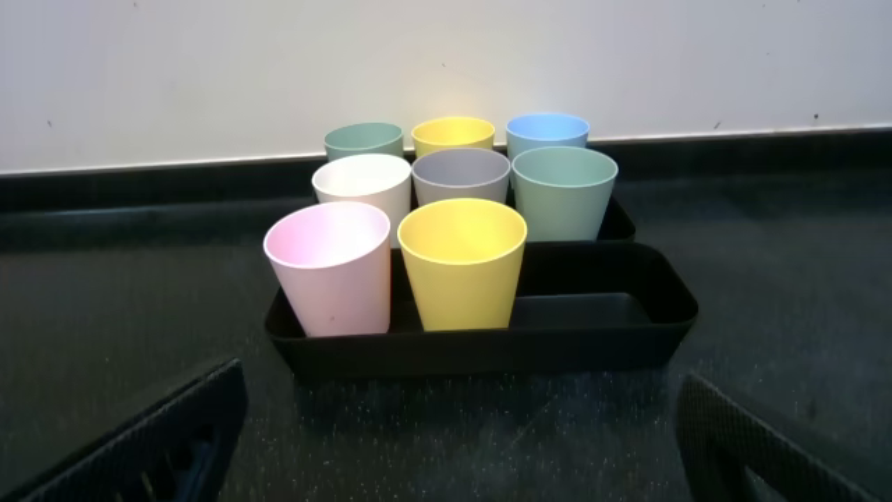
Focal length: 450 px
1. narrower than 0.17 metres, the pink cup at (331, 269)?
yes
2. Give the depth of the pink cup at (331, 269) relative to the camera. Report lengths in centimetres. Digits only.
25.0
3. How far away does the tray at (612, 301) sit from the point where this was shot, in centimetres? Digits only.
33.7
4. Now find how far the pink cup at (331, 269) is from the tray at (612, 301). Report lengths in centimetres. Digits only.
21.1
